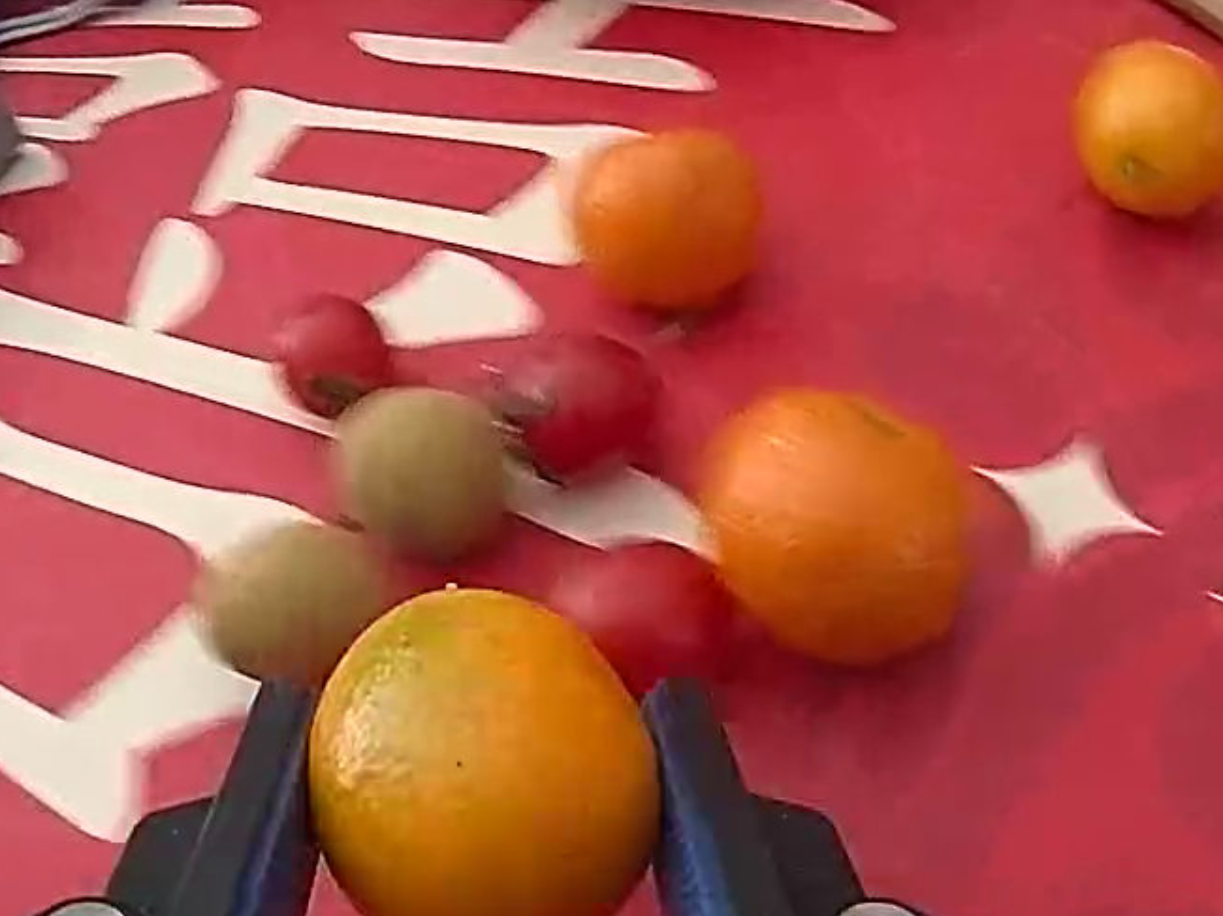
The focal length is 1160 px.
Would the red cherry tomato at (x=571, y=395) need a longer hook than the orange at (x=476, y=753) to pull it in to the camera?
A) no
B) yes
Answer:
B
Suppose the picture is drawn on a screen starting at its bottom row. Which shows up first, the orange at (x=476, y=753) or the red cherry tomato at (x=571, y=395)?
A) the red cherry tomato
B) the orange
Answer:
B
